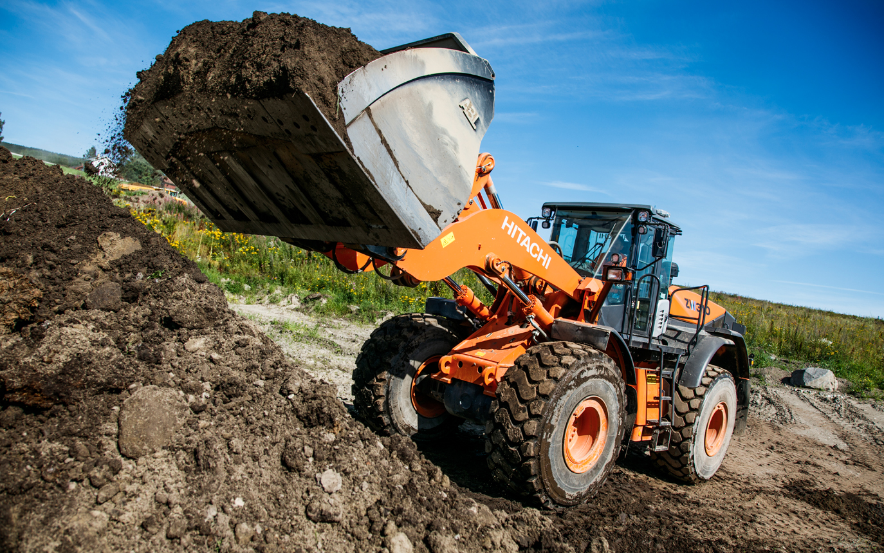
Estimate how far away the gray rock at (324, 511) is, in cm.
286.3
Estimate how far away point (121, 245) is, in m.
3.98
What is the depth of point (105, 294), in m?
3.65
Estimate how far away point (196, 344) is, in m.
3.58
